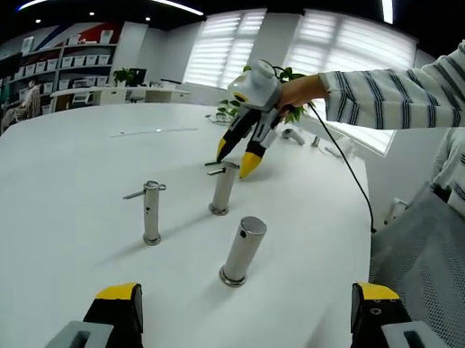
Query: To close the gap between the sleeve near column 360, row 92 and the metal pin near column 252, row 230 by moving only the metal pin near column 252, row 230, which way should the arm slide it in the image, left or right?
Result: right
Query: If a crop mistakenly cut the sleeve near column 360, row 92 out of the photo, which half was removed, left or right?
Result: right
Query: Suppose a gust pushed the metal pin near column 252, row 230 rightward in the camera's view. Would that bring it nearer to the potted plant near column 121, row 75 side to side?
Result: no
Query: Suppose the metal pin near column 252, row 230 were placed in the sleeve near column 360, row 92's spot. Would it appear smaller in the camera image than it does now?
Result: yes
Query: Suppose a depth sensor read the metal pin near column 252, row 230 as exactly as far away as the potted plant near column 121, row 75, and the reading for the potted plant near column 121, row 75 was accurate. Was the reading for the metal pin near column 252, row 230 too high or too low?
Result: too high
